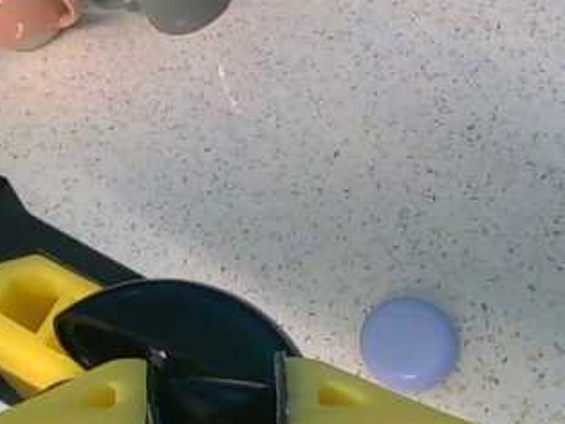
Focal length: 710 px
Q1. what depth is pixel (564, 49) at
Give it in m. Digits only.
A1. 0.460

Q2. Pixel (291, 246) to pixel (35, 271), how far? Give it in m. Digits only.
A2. 0.315

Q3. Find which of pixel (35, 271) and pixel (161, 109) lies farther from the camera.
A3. pixel (161, 109)

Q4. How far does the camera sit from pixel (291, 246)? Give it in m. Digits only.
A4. 0.446

